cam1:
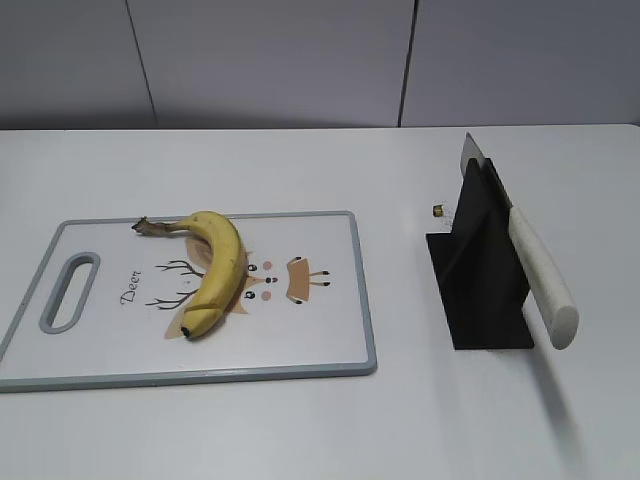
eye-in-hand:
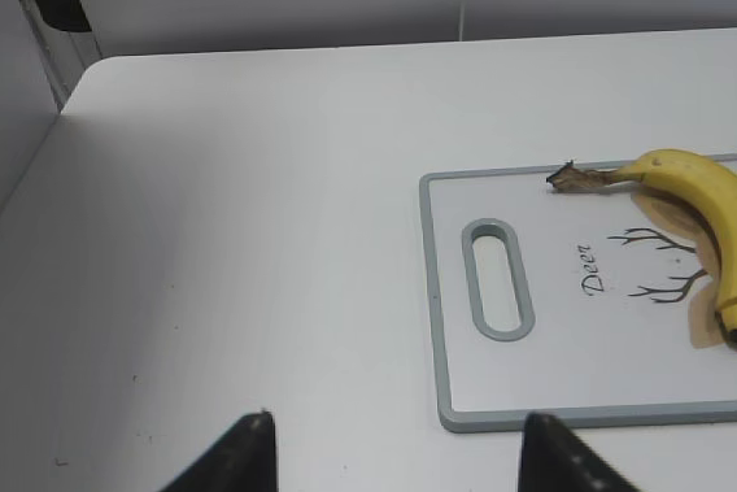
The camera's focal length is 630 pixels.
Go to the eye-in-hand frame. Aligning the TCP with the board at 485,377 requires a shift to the right.
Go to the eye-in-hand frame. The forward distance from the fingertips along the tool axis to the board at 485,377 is 248 mm.
